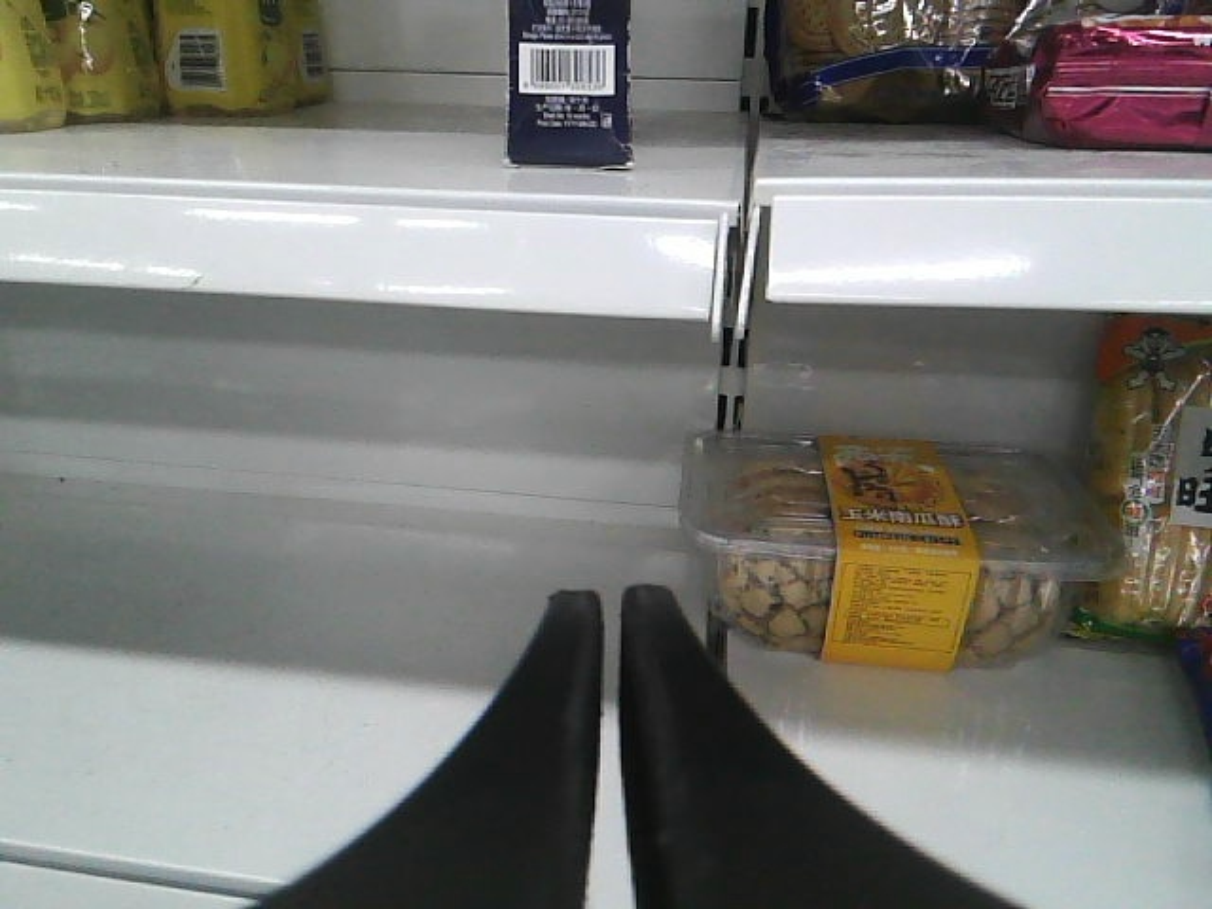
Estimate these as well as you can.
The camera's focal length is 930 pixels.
From the image, the width of the yellow label at (906,572) is estimated at 7.2 cm.
